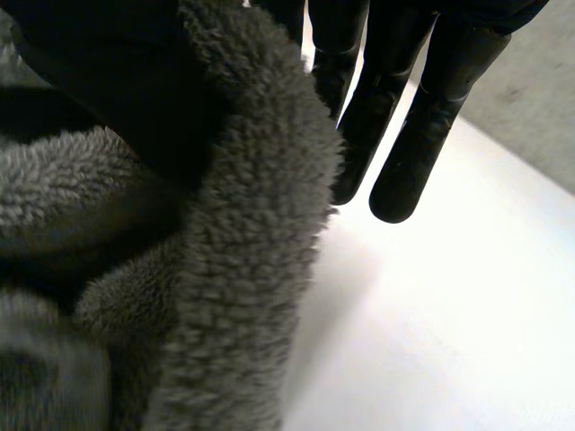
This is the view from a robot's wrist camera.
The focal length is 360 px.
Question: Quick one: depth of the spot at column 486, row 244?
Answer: 0.332 meters

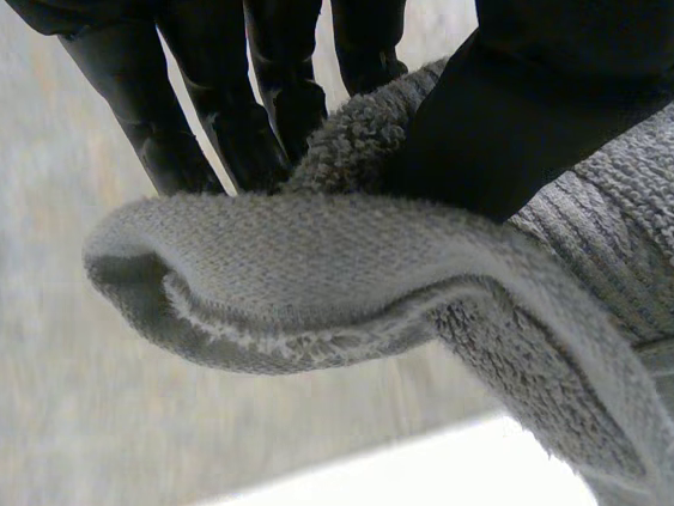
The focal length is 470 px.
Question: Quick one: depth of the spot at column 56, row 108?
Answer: 0.607 meters

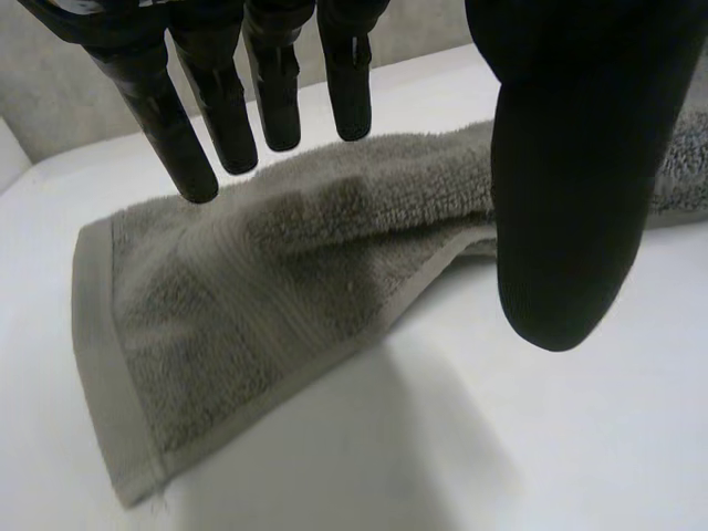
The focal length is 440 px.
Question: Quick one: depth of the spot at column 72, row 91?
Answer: 0.628 meters

